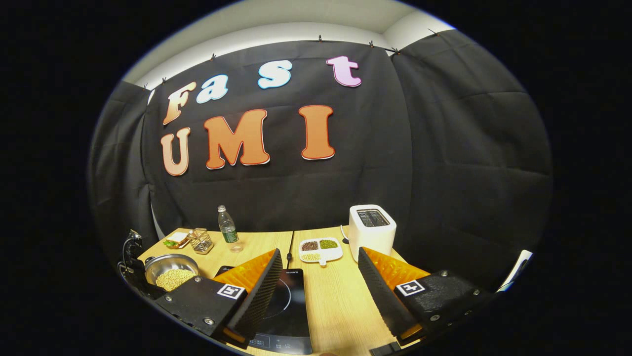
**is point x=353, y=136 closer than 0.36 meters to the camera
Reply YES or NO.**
NO

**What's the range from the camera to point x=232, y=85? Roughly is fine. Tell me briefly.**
Roughly 0.63 meters from the viewpoint.

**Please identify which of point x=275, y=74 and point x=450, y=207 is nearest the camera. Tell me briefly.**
Closer: point x=450, y=207

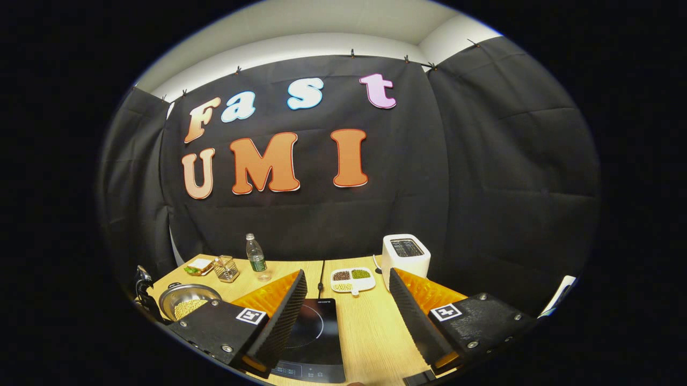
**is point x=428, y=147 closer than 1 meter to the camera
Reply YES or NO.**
YES

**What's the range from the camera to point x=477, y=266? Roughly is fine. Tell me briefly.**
Roughly 0.59 meters from the viewpoint.

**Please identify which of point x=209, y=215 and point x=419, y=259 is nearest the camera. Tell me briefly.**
Closer: point x=419, y=259

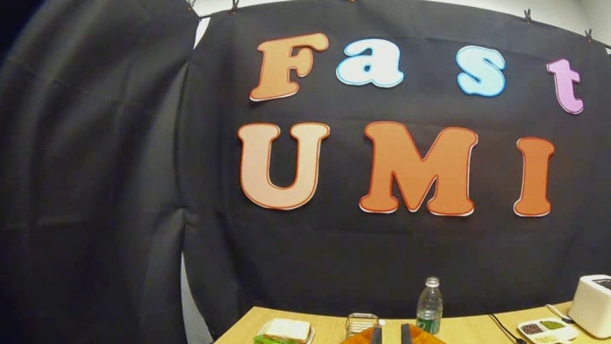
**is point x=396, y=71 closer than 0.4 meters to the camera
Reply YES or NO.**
NO

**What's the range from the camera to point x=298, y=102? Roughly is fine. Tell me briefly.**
Roughly 0.91 meters from the viewpoint.

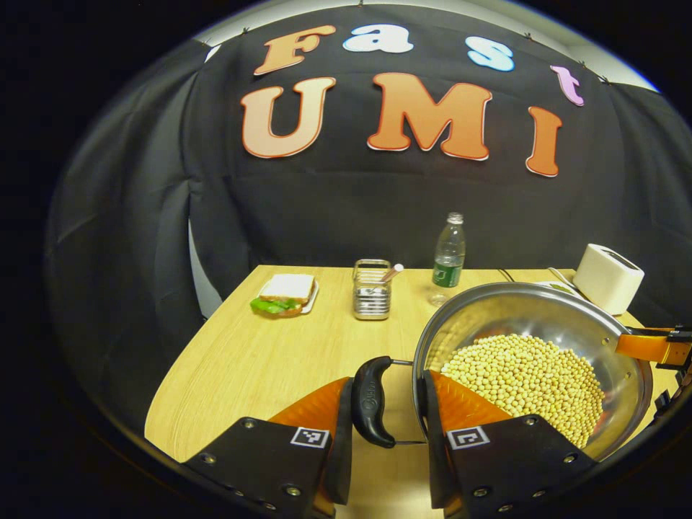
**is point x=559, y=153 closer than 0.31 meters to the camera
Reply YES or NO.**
NO

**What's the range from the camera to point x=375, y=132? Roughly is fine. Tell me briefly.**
Roughly 0.56 meters from the viewpoint.

